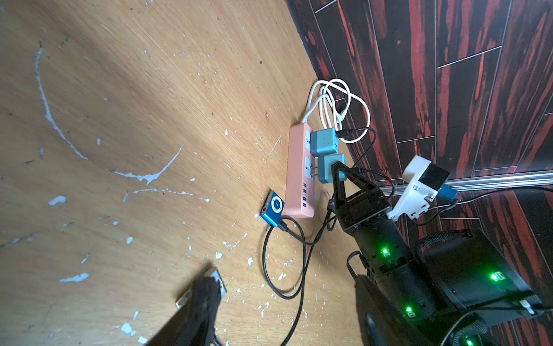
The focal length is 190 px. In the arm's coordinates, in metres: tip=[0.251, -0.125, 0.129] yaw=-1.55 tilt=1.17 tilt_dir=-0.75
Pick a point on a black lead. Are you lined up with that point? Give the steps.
Black lead: pixel (284, 227)
Where the gripper would land if it went straight down: (155, 263)
Error right in the picture ≈ 0.173 m
Error up in the picture ≈ 0.028 m
Picture right, in the arm's axes = (cos(yaw), sin(yaw)) = (cos(-1.55), sin(-1.55)) = (0.021, -1.000)
Picture up, in the arm's axes = (-sin(yaw), cos(yaw)) = (1.000, 0.021)
Move = error right × picture right + error up × picture up = 0.173 × (0.021, -1.000) + 0.028 × (1.000, 0.021) = (0.032, -0.172) m
Goal = tip + move = (0.251, -0.125) + (0.032, -0.172) = (0.283, -0.297) m
Length of the move = √(0.032² + (-0.172)²) = 0.175 m
Lined up (within 0.02 m)? 0.175 ≥ 0.02, so no
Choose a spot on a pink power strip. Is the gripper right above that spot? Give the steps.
Pink power strip: pixel (299, 179)
Where the gripper would land if it went straight down: (155, 263)
Error right in the picture ≈ 0.184 m
Error up in the picture ≈ 0.097 m
Picture right, in the arm's axes = (cos(yaw), sin(yaw)) = (cos(-1.55), sin(-1.55)) = (0.021, -1.000)
Picture up, in the arm's axes = (-sin(yaw), cos(yaw)) = (1.000, 0.021)
Move = error right × picture right + error up × picture up = 0.184 × (0.021, -1.000) + 0.097 × (1.000, 0.021) = (0.101, -0.182) m
Goal = tip + move = (0.251, -0.125) + (0.101, -0.182) = (0.352, -0.307) m
Length of the move = √(0.101² + (-0.182)²) = 0.208 m
Lined up (within 0.02 m)? 0.208 ≥ 0.02, so no
